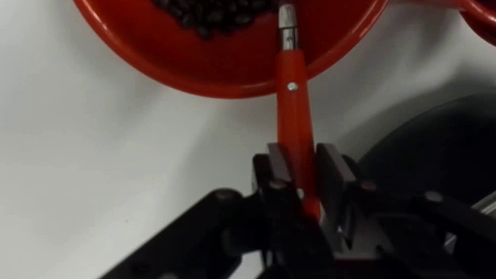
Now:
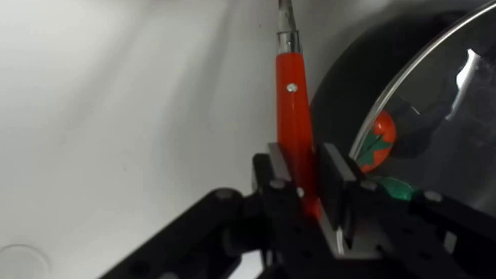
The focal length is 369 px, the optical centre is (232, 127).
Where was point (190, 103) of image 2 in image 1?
[205, 163]
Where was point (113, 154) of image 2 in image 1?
[115, 206]
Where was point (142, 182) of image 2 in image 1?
[142, 236]
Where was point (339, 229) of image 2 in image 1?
on the gripper
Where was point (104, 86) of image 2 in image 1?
[113, 136]
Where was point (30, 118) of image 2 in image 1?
[29, 159]
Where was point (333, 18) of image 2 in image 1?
[379, 93]
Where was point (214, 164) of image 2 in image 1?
hidden
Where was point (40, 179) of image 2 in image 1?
[34, 221]
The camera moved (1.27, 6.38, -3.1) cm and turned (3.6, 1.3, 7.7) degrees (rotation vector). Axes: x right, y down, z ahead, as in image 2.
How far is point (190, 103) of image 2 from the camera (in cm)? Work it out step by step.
In image 1: (205, 163)
Lens distortion: small
With the camera's turn undone = (205, 163) rotated by (-3.6, -1.3, -7.7) degrees = (203, 191)
Shift in y = 191 - 103 = 88 px
Pixels from centre = 191 - 127 = 64 px
Depth = (focal length · move down - pixels from centre · move ahead) / shift = (369 · 6.38 - 64 · (-3.1)) / 88 = (2354.22 - (-198.4)) / 88 = 2552.62 / 88 = 29.0 cm
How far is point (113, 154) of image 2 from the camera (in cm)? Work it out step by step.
In image 1: (115, 206)
Lens distortion: small
With the camera's turn undone = (115, 206) rotated by (-3.6, -1.3, -7.7) degrees = (117, 247)
Shift in y = 247 - 154 = 93 px
Pixels from centre = 247 - 127 = 120 px
Depth = (focal length · move down - pixels from centre · move ahead) / shift = (369 · 6.38 - 120 · (-3.1)) / 93 = (2354.22 - (-372)) / 93 = 2726.22 / 93 = 29.3 cm
